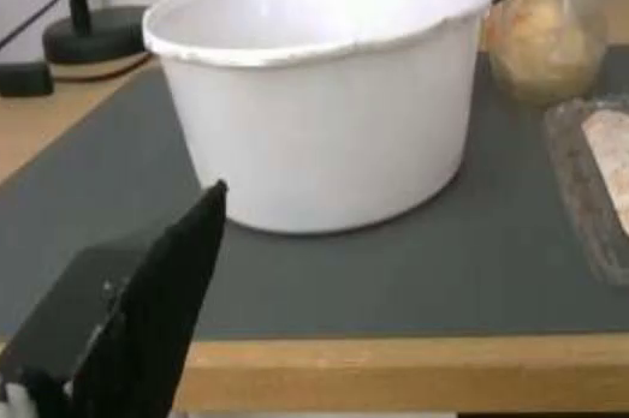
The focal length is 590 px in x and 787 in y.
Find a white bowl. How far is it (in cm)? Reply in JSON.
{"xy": [320, 77], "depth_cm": 29.1}
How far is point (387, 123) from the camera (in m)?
0.32
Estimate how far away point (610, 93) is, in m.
0.50
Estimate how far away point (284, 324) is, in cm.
28.5
